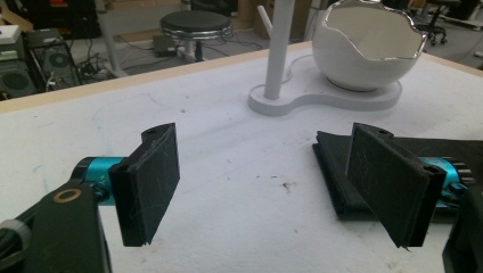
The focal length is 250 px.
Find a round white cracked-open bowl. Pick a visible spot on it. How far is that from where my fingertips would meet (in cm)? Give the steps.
Where the fingertips would meet: at (262, 152), depth ≈ 11.4 cm
Round white cracked-open bowl: at (368, 43), depth ≈ 36.5 cm
Forward = object depth - fingertip depth = 36.5 - 11.4 = 25.1 cm
Right of the fingertips ≈ 17.9 cm
Down from the fingertips ≈ -14.6 cm
Distance = √(forward² + right² + down²) = √(25.1² + 17.9² + (-14.6)²) = 34.1 cm
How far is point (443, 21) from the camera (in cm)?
347.8
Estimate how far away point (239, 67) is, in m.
0.41
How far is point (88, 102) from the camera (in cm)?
30.5
